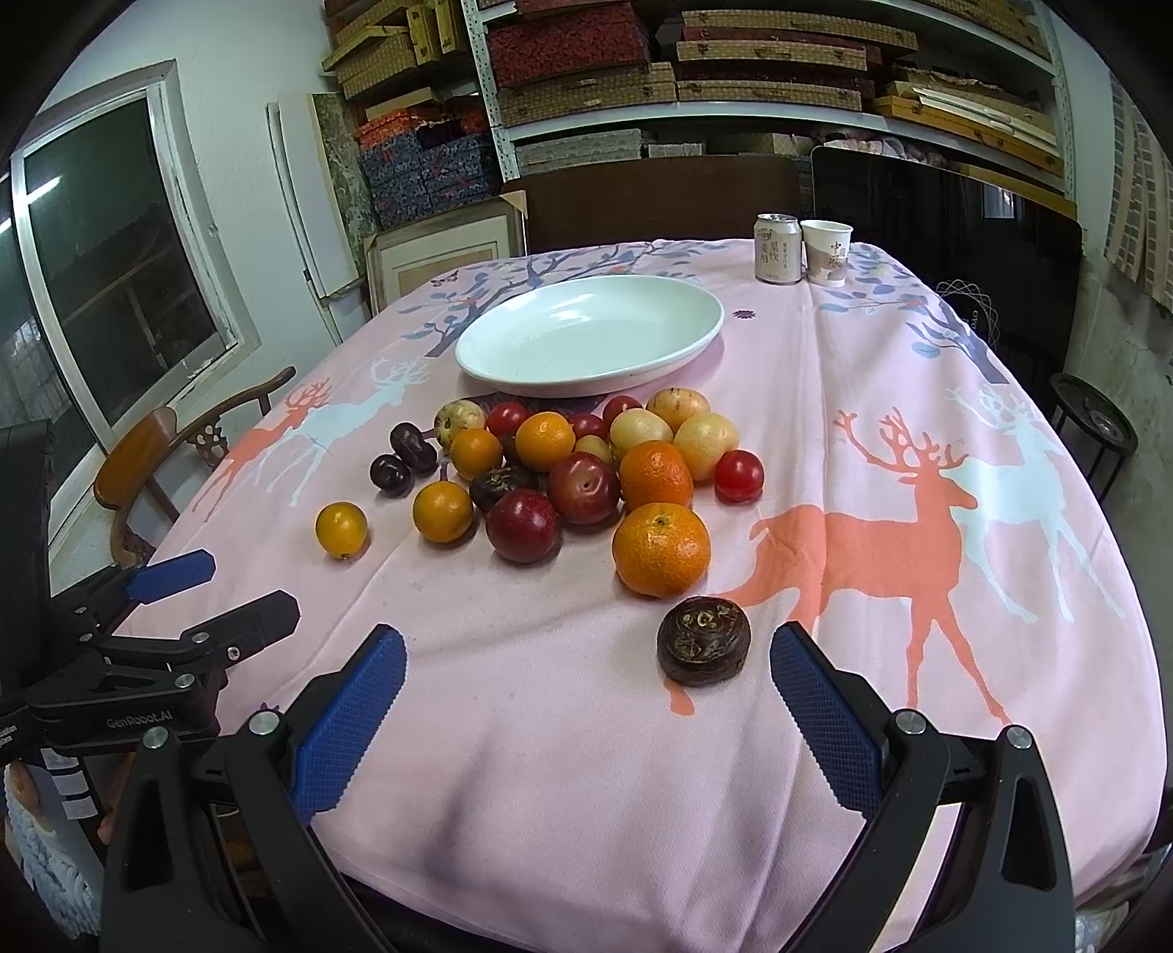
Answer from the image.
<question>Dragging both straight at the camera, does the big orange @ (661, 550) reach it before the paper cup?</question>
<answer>Yes.</answer>
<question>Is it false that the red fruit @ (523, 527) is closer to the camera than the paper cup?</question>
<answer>No.</answer>
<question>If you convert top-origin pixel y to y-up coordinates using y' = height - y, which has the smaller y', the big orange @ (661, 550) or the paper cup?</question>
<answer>The big orange.</answer>
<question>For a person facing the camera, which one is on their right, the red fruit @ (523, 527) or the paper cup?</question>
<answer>The red fruit.</answer>
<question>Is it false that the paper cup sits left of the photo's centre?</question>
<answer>Yes.</answer>
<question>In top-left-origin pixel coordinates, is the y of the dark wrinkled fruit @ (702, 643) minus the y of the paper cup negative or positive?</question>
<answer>Positive.</answer>
